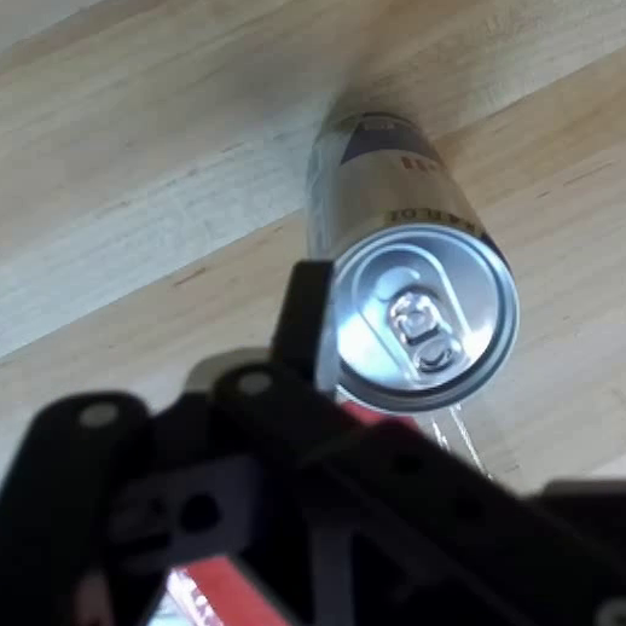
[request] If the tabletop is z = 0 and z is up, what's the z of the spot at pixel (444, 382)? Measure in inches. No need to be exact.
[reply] 5
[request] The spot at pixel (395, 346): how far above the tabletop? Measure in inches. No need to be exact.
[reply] 5
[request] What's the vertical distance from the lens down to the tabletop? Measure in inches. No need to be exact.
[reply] 13
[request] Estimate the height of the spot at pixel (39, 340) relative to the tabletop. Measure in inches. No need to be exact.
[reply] 0
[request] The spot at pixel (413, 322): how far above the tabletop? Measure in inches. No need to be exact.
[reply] 5
